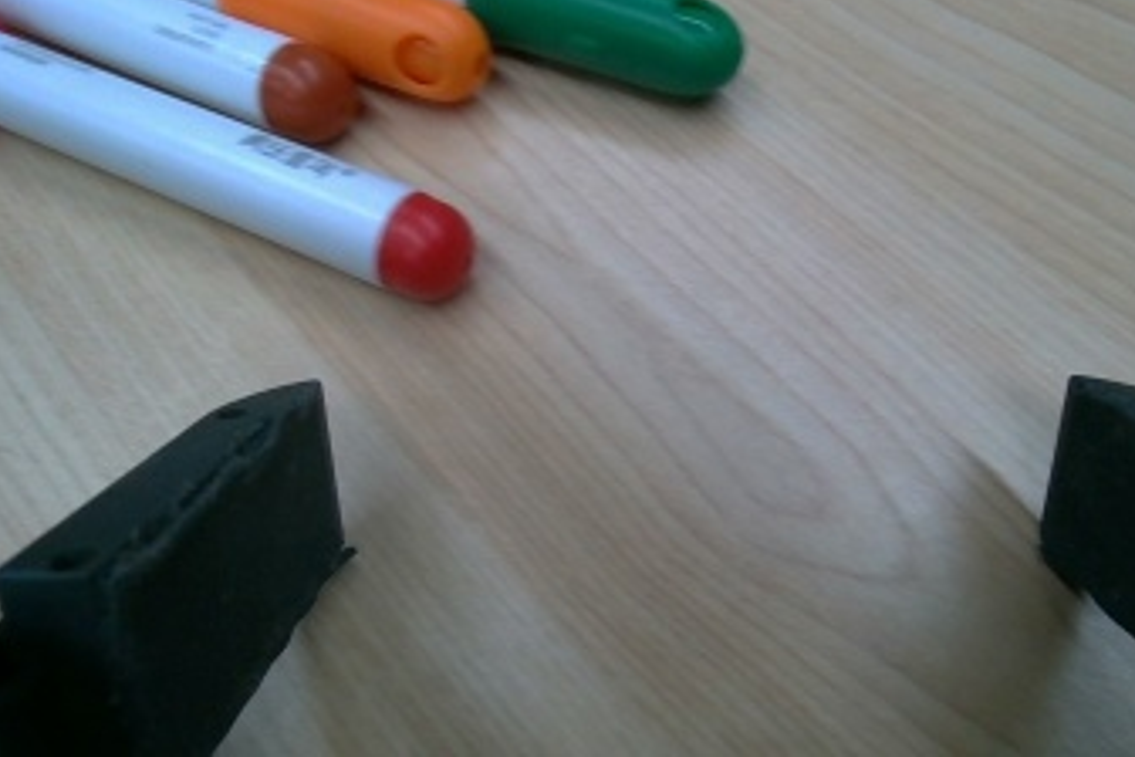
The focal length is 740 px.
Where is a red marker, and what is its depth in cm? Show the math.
Position in the image: (190, 157)
Edges: (175, 201), (209, 112)
Apparent size = sqrt((209 - 175)^2 + (201 - 112)^2) = 95 px
Actual size ≈ 1.4 cm
Distance = focal length * actual size / apparent size = 740 * 1.4 / 95 = 10.9 cm
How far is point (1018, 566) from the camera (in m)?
0.095
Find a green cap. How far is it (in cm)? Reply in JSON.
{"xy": [606, 25], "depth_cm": 11.9}
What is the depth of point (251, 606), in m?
0.066
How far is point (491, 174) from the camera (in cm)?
12.3
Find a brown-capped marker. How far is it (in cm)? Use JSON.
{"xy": [150, 52], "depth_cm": 11.7}
